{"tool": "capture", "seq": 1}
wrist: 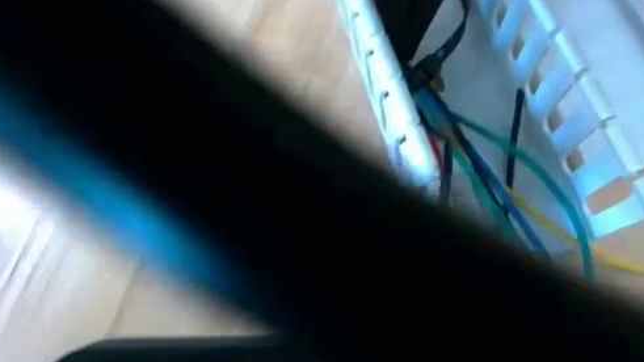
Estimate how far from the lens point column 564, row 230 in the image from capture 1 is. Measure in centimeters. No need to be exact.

14 cm

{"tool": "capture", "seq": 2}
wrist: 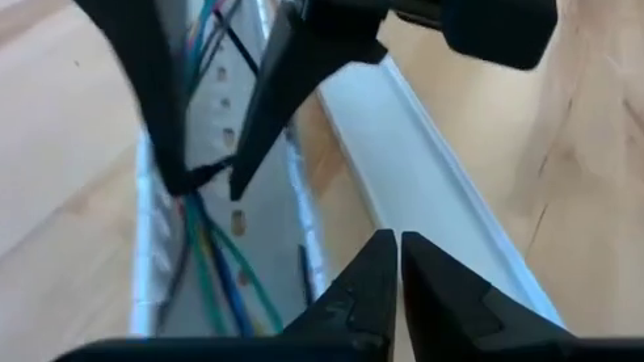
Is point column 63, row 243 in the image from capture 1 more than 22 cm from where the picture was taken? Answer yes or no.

no

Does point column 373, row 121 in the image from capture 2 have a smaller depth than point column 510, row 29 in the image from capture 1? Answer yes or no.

no

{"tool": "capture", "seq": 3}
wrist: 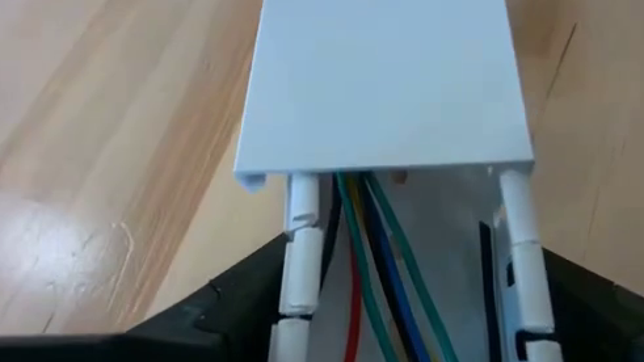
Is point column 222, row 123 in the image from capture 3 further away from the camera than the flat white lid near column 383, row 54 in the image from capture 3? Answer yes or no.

yes

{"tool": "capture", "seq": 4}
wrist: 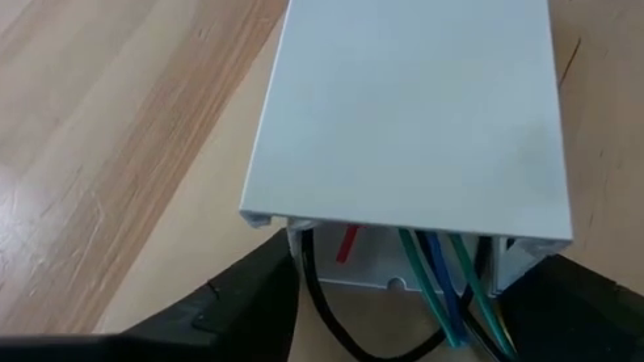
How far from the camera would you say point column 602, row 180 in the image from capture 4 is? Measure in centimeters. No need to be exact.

11 cm

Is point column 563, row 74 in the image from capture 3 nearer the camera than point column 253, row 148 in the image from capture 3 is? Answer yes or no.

no

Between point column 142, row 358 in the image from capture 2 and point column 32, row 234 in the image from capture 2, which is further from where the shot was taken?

point column 32, row 234 in the image from capture 2

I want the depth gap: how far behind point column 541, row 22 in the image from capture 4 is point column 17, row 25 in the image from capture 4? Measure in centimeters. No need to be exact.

8 cm

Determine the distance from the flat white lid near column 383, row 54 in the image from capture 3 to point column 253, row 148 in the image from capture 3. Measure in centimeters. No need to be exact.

3 cm

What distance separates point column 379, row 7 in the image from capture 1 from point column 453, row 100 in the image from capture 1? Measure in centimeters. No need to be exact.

5 cm

